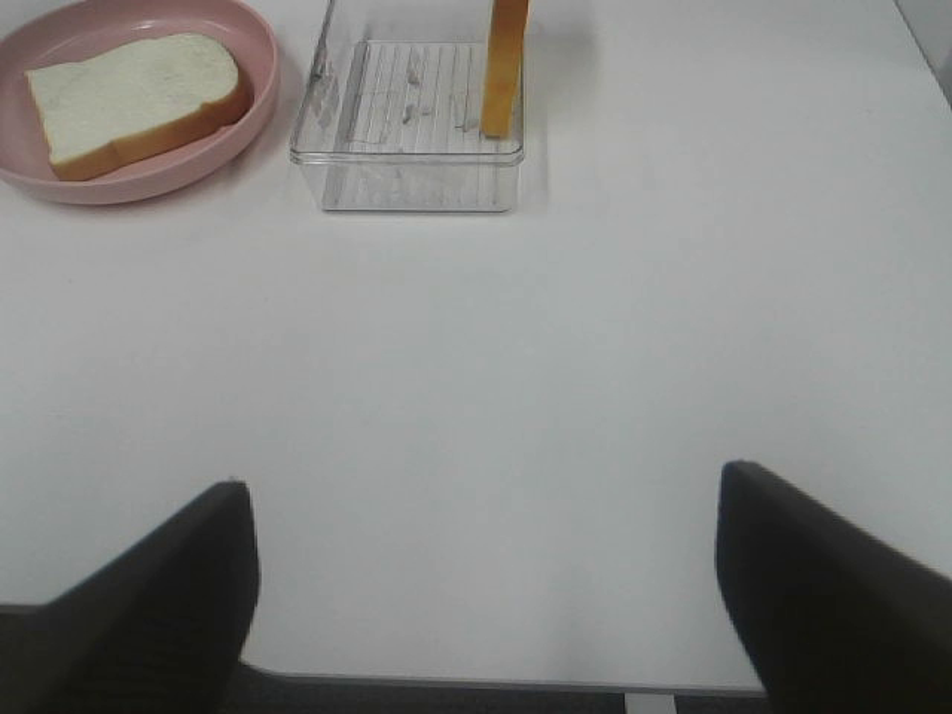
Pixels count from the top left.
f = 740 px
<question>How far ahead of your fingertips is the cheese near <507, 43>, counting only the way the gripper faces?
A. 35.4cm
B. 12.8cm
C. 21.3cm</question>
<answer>A</answer>
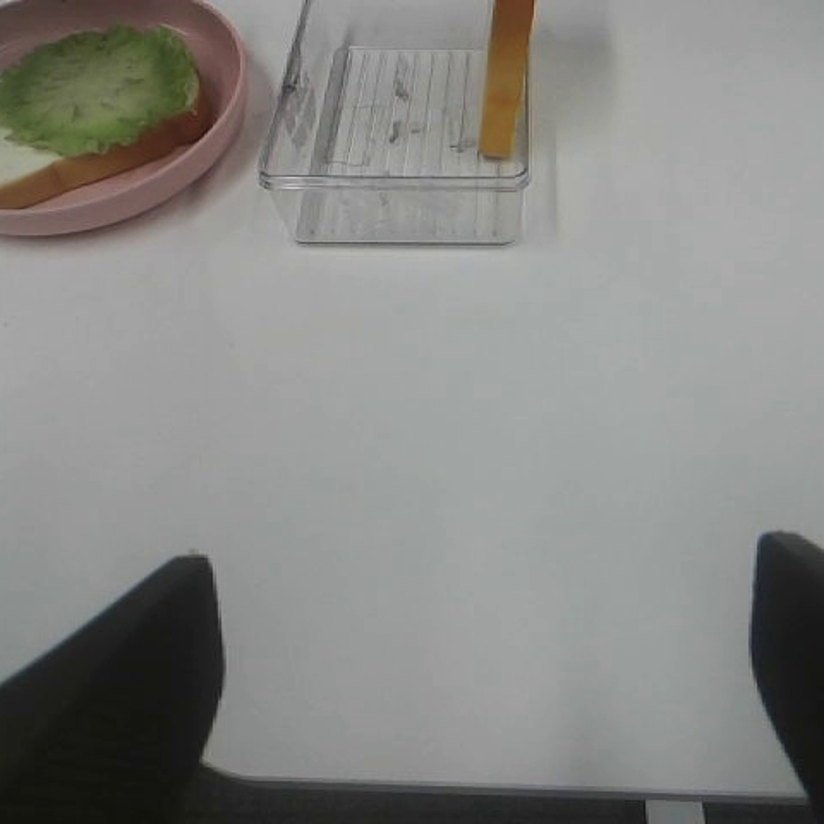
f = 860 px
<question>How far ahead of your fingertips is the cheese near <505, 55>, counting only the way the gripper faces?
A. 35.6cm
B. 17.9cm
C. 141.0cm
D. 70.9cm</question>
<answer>A</answer>
